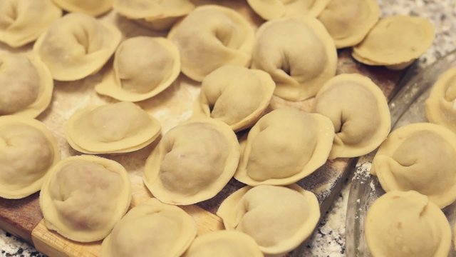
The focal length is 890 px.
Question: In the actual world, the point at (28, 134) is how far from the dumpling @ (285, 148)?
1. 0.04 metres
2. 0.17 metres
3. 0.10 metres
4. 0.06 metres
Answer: 3

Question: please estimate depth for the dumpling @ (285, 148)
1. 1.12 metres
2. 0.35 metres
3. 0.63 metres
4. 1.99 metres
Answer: 2

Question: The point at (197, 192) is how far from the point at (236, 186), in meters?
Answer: 0.02 metres

